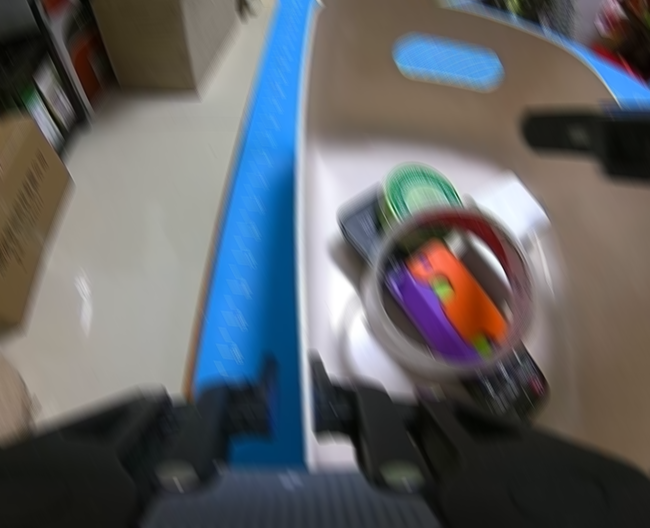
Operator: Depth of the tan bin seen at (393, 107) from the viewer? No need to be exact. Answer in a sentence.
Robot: In camera coordinates, the tan bin seen at (393, 107) has a depth of 26 cm.
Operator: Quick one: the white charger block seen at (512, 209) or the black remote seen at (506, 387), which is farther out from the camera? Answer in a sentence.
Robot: Of the black remote seen at (506, 387) and the white charger block seen at (512, 209), the one sitting further away is the white charger block.
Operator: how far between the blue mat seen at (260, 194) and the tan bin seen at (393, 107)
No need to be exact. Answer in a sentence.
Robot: As the crow flies, the blue mat seen at (260, 194) to the tan bin seen at (393, 107) is 12 cm.
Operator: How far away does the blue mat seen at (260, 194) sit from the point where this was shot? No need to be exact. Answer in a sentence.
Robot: From the viewpoint of this photo, the blue mat seen at (260, 194) is 25 cm away.
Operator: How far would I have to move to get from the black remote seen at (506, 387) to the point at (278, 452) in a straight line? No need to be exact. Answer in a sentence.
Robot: The distance of the black remote seen at (506, 387) from the point at (278, 452) is about 13 cm.
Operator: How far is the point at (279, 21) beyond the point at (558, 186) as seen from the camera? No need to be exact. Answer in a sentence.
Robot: The camera's distance to the point at (279, 21) is greater than its distance to the point at (558, 186) by 10 cm.
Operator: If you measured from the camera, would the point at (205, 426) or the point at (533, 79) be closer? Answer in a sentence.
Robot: When the point at (205, 426) and the point at (533, 79) are compared by distance to the camera, the closer is the point at (205, 426).
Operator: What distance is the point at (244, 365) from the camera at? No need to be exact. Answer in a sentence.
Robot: The camera sees the point at (244, 365) at a depth of 20 cm.
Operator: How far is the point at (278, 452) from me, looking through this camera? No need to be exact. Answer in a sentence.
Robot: The camera depth at the point at (278, 452) is 18 cm.
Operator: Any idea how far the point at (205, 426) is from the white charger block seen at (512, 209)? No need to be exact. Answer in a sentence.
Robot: A string stretched from the point at (205, 426) to the white charger block seen at (512, 209) would measure 24 cm.
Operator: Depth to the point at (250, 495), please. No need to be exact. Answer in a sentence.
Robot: The depth of the point at (250, 495) is 5 cm.
